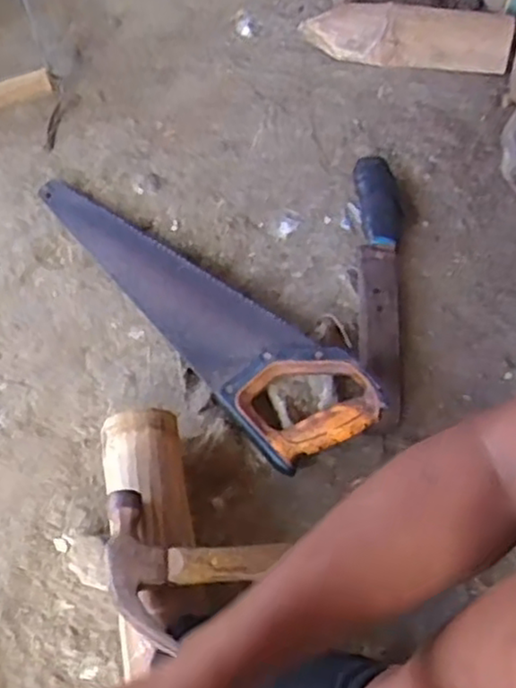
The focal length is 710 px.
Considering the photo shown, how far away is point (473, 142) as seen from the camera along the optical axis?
954 millimetres

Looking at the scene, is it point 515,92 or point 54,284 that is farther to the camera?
point 515,92

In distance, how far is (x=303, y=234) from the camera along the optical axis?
2.935 feet

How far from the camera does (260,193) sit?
922 mm

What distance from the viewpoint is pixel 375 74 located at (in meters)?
1.022

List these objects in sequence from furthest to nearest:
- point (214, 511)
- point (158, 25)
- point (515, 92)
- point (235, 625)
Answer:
point (158, 25) → point (515, 92) → point (214, 511) → point (235, 625)

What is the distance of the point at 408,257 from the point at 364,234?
0.062 meters

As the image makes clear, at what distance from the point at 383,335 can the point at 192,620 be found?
14.96 inches

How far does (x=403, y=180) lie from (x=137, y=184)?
0.343m

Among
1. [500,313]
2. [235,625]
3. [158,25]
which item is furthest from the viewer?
[158,25]

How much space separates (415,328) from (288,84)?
0.419 metres

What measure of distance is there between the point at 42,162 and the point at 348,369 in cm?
51.3

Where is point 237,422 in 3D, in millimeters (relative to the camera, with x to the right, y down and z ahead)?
(-21, 83, 750)

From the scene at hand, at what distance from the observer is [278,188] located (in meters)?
0.938

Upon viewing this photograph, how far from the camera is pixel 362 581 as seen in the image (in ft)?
1.262

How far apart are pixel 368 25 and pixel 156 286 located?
0.495 m

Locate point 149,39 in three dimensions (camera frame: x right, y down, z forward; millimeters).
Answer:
(-164, -455, 1085)

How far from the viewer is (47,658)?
2.175 ft

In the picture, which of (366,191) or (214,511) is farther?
(366,191)

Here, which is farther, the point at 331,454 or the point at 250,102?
the point at 250,102

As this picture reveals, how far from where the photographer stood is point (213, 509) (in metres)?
0.730

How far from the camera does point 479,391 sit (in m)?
0.798

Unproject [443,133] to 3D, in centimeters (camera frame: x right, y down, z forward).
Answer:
(24.8, -28.0, 97.1)
